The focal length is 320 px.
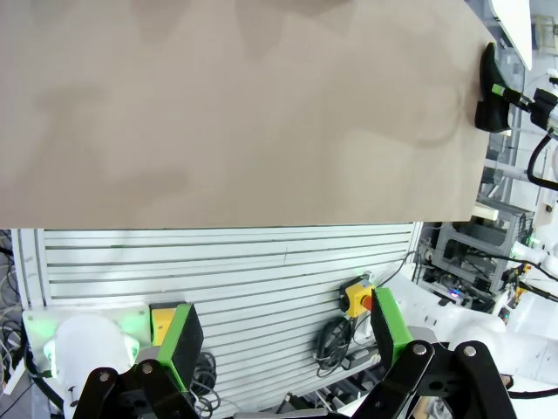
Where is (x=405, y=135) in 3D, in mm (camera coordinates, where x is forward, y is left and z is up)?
(575, -246, 154)

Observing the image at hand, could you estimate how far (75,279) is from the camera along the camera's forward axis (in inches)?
17.45

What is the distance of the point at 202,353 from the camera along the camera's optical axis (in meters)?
0.626

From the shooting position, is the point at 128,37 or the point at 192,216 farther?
the point at 192,216

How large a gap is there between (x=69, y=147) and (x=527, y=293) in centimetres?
295.5

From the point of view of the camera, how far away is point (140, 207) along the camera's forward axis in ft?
1.138

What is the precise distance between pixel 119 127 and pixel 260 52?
0.197 meters

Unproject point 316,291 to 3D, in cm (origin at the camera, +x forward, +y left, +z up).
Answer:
(76.9, -9.2, -19.2)

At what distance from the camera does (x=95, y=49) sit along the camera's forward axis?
10.40 inches

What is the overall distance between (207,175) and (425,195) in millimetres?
516

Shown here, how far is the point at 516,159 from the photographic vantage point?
9.361ft

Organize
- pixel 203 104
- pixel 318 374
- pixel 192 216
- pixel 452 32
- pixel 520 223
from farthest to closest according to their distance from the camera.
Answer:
1. pixel 520 223
2. pixel 318 374
3. pixel 452 32
4. pixel 192 216
5. pixel 203 104

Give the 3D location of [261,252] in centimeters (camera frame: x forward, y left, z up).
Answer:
(64.1, 3.6, -7.8)

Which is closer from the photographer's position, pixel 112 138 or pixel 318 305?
pixel 112 138

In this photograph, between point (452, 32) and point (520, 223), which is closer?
point (452, 32)

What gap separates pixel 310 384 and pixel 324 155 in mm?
733

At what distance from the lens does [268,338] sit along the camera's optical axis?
72.6cm

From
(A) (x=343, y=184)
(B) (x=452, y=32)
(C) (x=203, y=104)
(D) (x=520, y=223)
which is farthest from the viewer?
(D) (x=520, y=223)

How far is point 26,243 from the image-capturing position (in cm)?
38.3

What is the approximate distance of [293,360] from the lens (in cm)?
80.3

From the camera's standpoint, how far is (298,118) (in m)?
0.432

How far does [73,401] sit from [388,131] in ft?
2.169

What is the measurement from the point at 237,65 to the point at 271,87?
2.24 inches
